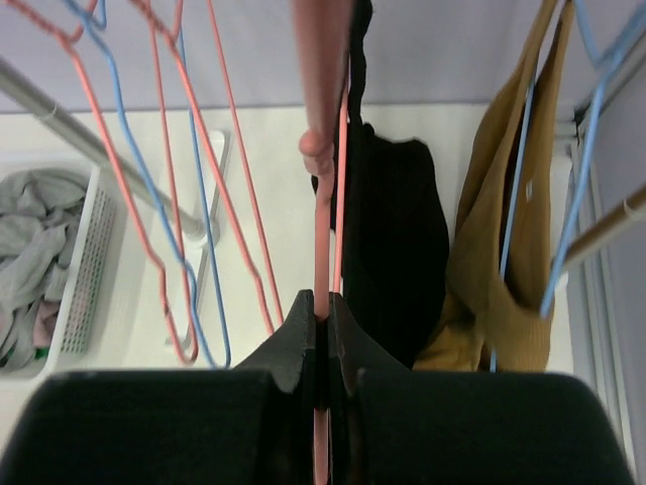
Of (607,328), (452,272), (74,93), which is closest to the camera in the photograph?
(452,272)

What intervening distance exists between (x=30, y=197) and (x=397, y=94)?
22.65 inches

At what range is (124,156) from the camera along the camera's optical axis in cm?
72.1

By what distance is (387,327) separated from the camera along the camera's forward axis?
1.773 ft

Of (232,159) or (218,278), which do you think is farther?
(232,159)

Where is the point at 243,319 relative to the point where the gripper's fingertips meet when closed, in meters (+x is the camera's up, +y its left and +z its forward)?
(-0.090, 0.124, 0.447)

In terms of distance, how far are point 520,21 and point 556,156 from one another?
203 millimetres

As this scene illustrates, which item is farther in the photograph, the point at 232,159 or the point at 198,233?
the point at 232,159

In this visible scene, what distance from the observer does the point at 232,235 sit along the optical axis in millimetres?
641

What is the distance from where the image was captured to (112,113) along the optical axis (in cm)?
75.5

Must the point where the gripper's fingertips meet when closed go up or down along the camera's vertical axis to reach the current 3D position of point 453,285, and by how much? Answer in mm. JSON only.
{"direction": "down", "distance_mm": 28}

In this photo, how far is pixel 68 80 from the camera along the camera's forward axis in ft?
2.232

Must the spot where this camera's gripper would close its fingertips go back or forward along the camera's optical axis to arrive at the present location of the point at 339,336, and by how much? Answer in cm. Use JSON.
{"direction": "back", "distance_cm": 5.4}

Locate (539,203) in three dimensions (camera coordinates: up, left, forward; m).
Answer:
(0.029, -0.141, 0.261)

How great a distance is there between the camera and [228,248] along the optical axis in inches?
24.99

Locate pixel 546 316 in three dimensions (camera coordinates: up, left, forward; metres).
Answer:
(-0.036, -0.114, 0.204)

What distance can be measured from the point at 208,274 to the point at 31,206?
26.1cm

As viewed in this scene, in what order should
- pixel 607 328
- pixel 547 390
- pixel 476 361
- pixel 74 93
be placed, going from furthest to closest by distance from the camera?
pixel 74 93 → pixel 607 328 → pixel 476 361 → pixel 547 390

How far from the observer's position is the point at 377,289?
1.829 feet

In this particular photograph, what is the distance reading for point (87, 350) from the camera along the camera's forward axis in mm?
611

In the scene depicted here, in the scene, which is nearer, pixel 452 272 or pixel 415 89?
pixel 452 272

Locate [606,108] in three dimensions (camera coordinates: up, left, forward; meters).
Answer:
(0.209, -0.422, 0.591)

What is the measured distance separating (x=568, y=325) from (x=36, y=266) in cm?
71.9

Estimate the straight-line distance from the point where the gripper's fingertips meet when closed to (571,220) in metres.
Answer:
0.135

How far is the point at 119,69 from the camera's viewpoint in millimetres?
641

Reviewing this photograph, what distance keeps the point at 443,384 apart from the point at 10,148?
982 mm

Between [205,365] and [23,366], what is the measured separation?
0.249 m
